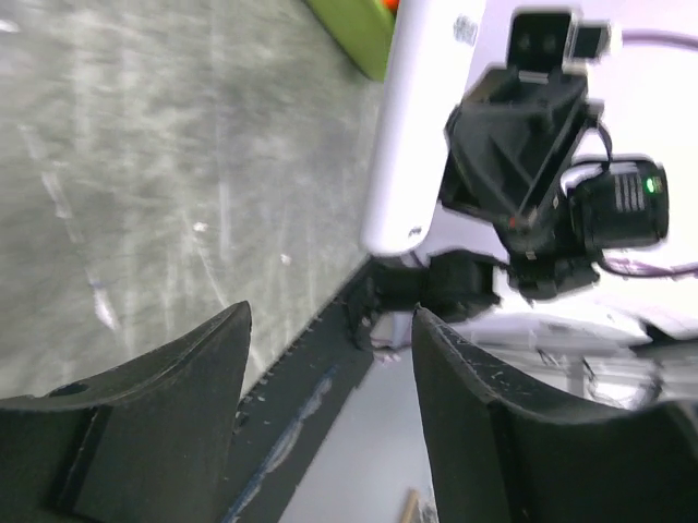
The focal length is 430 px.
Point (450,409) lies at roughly 3.7 inches from the camera.
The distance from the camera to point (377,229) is 8.1 inches.
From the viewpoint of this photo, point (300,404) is 15.6 inches away.
